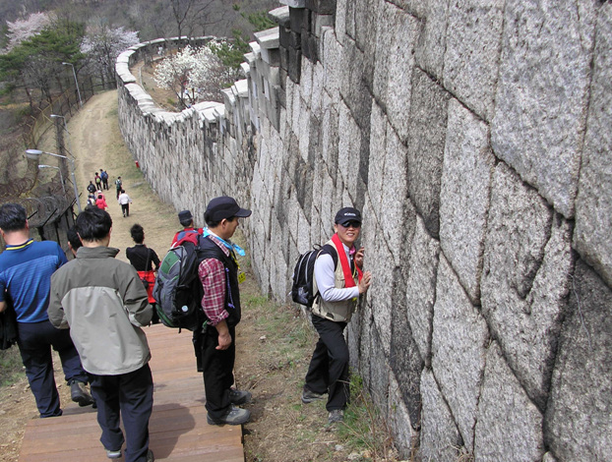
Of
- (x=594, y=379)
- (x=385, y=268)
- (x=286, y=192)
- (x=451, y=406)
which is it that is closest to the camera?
(x=594, y=379)

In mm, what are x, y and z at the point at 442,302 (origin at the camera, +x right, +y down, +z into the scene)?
(537, 282, 2580)

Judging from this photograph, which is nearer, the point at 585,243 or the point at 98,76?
the point at 585,243

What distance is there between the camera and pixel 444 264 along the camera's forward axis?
2.53 m

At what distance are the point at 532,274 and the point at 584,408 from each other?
1.27 ft

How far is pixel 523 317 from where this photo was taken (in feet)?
6.25

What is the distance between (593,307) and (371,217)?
2164mm

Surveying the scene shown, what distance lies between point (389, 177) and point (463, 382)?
3.97ft

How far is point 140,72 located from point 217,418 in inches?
1366

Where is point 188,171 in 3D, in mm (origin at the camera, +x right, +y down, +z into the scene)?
(-2622, -1327, 14524)

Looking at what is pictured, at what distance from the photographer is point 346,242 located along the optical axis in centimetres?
378

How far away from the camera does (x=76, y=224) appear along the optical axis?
3.40 m

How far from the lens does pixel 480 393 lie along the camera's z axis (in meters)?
2.24

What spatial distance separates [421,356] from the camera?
2886mm

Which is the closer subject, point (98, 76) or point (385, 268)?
point (385, 268)

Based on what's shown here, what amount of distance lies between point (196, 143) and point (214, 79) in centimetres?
1576

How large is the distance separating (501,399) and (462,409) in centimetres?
37

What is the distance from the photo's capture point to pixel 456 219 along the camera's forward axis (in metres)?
2.38

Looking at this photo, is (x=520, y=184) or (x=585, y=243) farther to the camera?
(x=520, y=184)

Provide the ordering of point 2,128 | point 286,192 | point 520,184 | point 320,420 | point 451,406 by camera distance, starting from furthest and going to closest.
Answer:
point 2,128, point 286,192, point 320,420, point 451,406, point 520,184

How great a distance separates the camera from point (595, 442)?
1594 mm

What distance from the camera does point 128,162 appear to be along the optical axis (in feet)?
92.6

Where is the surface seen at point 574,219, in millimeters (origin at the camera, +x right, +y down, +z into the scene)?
(666, -28, 1630)
